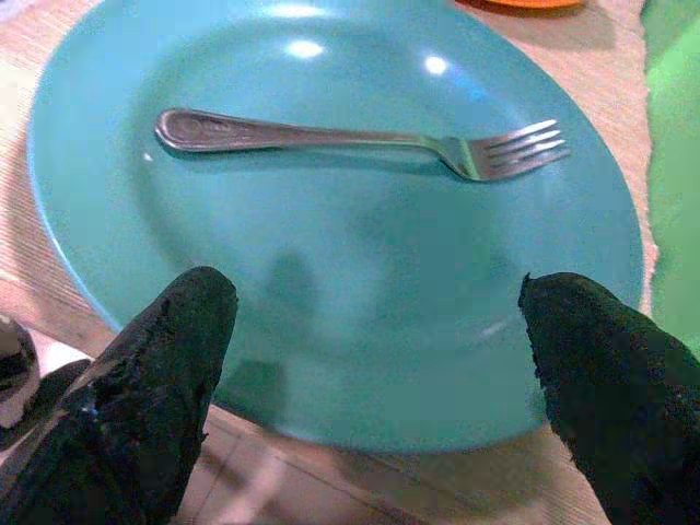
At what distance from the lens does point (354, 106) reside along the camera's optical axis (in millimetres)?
202

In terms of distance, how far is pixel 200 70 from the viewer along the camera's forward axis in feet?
0.592

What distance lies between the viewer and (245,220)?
15.5 cm

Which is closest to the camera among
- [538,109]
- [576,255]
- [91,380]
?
[91,380]

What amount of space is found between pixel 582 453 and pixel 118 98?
0.556 feet

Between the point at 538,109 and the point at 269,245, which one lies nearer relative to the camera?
the point at 269,245

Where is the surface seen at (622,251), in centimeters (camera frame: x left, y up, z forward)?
(-10.9, 0.2, 17.3)

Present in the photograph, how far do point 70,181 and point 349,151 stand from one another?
0.102 metres

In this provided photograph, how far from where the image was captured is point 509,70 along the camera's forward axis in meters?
0.219

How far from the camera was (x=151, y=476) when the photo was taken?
6.4cm

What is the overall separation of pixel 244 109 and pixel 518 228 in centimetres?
12.4

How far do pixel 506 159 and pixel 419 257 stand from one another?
73mm

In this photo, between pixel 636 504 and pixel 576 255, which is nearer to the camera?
pixel 636 504

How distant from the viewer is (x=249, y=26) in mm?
200

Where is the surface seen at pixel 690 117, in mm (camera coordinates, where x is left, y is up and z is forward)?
(-179, 73, 229)

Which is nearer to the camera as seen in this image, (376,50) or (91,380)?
(91,380)

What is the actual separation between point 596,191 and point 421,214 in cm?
7.8

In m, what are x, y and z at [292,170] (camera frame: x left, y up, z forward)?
(0.022, 0.034, 0.172)

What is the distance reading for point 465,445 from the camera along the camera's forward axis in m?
0.120

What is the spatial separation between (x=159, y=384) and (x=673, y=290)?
0.202 m

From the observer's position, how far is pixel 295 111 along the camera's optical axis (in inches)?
7.48

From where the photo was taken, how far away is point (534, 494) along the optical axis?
0.137 m

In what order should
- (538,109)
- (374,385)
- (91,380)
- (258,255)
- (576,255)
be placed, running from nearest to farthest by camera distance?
(91,380) < (374,385) < (258,255) < (576,255) < (538,109)
